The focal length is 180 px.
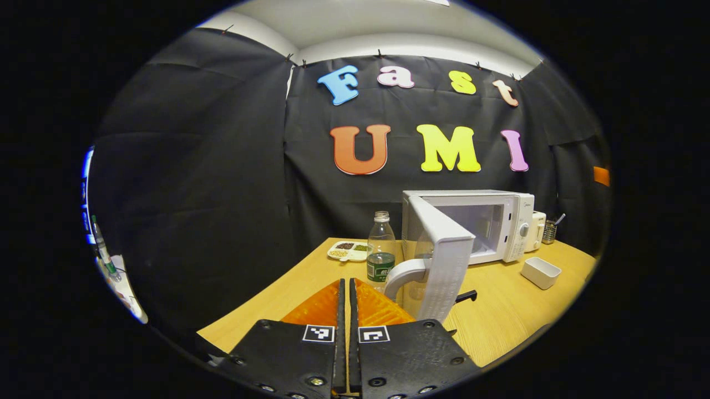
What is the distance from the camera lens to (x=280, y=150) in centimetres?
87.6

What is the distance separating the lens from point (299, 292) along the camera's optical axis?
35.0cm

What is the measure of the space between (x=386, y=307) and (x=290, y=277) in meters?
0.408

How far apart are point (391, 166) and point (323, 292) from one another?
0.816m

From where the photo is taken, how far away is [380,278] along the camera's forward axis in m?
0.332

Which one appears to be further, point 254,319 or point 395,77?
point 395,77

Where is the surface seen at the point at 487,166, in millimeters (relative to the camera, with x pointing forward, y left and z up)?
(745, -730, 222)

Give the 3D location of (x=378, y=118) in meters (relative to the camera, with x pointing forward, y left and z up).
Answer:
(0.846, -0.133, 0.513)

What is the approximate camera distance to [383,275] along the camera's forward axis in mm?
330

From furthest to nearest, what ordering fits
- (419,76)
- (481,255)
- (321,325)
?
(419,76)
(481,255)
(321,325)

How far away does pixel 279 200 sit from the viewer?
884 millimetres

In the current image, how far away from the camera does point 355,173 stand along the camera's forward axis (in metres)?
0.877

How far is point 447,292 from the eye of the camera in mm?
117

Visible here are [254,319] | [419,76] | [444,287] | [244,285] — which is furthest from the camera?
[419,76]

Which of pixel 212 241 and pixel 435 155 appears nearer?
pixel 212 241

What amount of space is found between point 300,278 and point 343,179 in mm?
600

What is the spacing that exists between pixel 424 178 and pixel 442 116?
436 mm

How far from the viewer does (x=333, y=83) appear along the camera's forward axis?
0.873 meters

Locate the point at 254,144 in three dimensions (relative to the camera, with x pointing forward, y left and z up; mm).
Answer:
(748, 497, 329)

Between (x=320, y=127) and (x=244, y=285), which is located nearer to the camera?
(x=244, y=285)

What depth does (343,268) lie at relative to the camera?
0.480 m

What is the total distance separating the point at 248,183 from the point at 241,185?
41 mm

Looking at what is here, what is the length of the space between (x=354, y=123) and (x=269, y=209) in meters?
0.680
